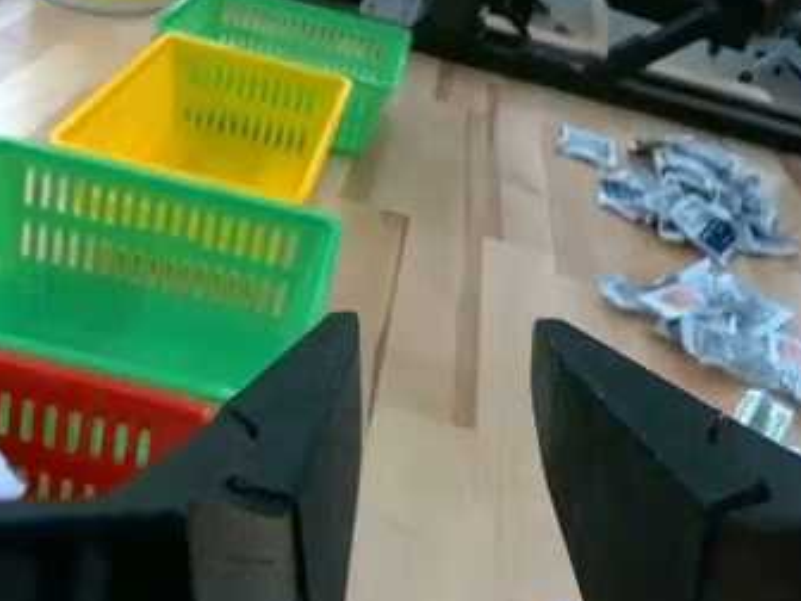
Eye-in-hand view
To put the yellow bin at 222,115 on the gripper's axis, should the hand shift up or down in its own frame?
Down.
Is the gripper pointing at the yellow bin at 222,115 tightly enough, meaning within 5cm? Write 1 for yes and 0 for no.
0
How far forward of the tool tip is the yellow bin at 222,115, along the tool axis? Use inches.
14.2in.
